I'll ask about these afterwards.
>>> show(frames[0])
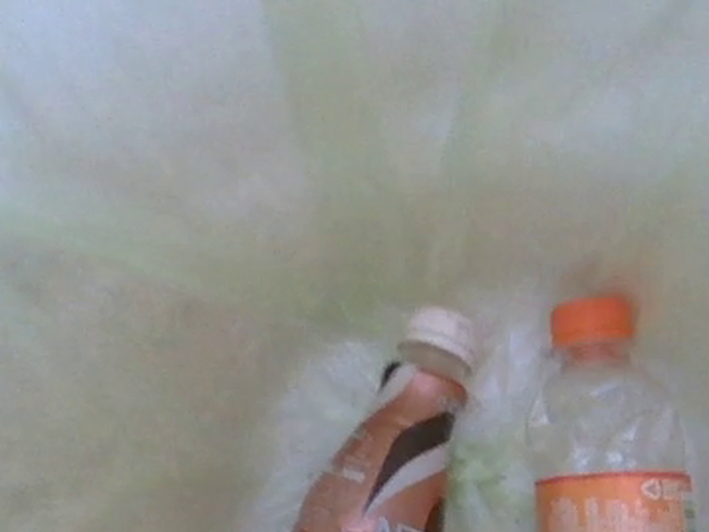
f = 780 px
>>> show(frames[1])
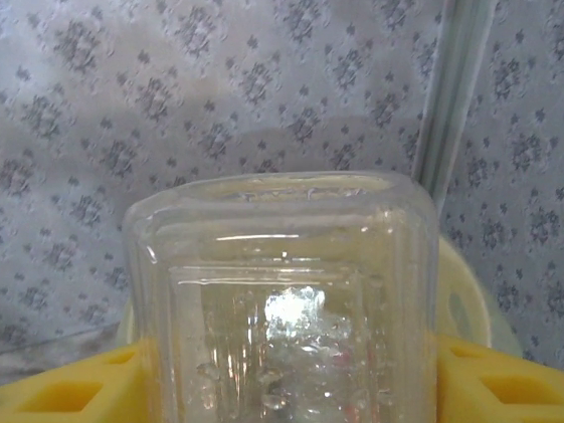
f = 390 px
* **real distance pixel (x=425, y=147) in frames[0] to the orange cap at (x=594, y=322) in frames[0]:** 111 millimetres
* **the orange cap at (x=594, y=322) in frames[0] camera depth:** 302 millimetres
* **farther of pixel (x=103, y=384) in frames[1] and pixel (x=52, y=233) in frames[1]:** Pixel (x=52, y=233) in frames[1]
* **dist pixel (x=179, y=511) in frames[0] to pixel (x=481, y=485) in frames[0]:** 127 millimetres
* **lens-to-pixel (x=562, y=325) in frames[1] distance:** 445 millimetres
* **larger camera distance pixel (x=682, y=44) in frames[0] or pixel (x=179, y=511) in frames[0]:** Pixel (x=179, y=511) in frames[0]
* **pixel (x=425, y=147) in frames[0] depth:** 238 millimetres
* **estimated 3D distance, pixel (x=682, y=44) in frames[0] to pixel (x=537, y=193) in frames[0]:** 90 millimetres
